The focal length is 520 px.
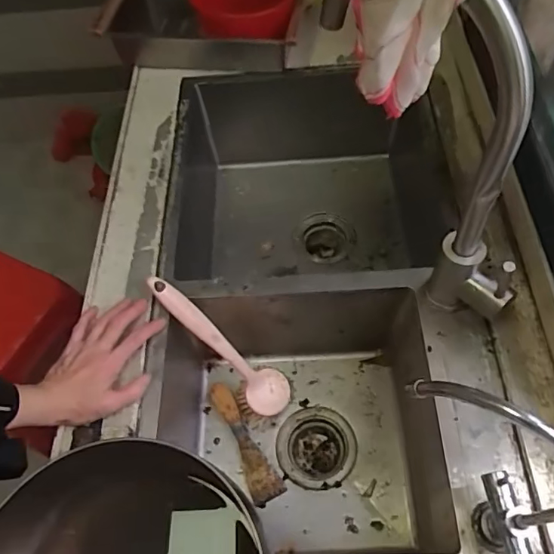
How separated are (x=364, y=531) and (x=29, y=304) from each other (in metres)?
0.82

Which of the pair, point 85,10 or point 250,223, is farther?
point 85,10

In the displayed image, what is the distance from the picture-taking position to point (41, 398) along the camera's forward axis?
0.54m

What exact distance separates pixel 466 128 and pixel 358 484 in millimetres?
541

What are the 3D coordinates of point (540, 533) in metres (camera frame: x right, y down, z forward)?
(0.246, 0.239, 0.481)

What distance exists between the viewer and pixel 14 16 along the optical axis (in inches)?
63.01

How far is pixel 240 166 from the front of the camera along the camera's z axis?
1.01 m

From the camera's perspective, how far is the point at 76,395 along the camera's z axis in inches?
21.72

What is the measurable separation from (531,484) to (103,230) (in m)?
0.60

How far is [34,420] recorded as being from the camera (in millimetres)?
528

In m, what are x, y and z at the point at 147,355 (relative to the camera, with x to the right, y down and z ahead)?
(-0.152, 0.093, 0.606)

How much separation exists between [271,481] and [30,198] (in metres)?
1.64

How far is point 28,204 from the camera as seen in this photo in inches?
75.70

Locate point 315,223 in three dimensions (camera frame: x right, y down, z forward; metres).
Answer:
(0.071, -0.098, 0.936)

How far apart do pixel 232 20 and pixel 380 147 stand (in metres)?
0.42

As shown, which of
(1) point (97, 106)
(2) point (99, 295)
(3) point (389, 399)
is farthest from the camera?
(1) point (97, 106)

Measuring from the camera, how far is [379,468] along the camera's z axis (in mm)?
694

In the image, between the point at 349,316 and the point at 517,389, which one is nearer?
the point at 517,389

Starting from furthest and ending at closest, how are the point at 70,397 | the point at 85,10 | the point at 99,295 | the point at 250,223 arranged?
the point at 85,10
the point at 250,223
the point at 99,295
the point at 70,397

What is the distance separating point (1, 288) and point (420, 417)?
3.002 feet

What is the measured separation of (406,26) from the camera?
37.6 cm

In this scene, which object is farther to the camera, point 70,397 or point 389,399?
point 389,399

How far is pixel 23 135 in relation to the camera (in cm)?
190.0
